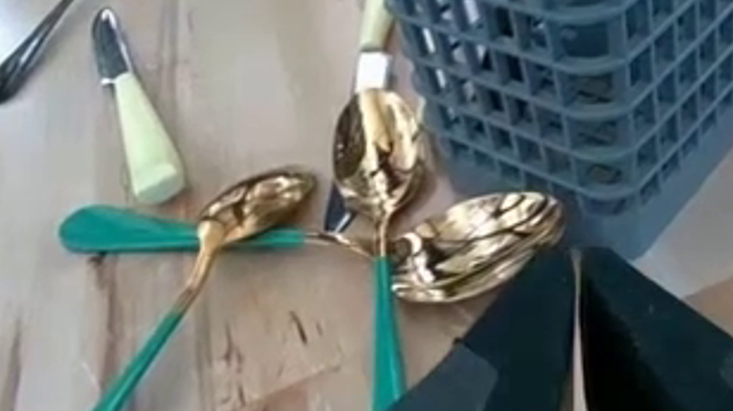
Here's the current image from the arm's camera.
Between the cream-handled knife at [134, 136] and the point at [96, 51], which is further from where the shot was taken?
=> The point at [96, 51]
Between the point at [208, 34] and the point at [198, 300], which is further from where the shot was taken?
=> The point at [208, 34]
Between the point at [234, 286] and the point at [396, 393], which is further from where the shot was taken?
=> The point at [234, 286]
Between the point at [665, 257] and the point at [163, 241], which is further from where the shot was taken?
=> The point at [163, 241]
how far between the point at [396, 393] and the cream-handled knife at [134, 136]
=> ~181 millimeters
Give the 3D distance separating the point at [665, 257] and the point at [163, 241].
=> ~180 millimeters
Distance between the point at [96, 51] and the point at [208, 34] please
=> ~63 millimeters
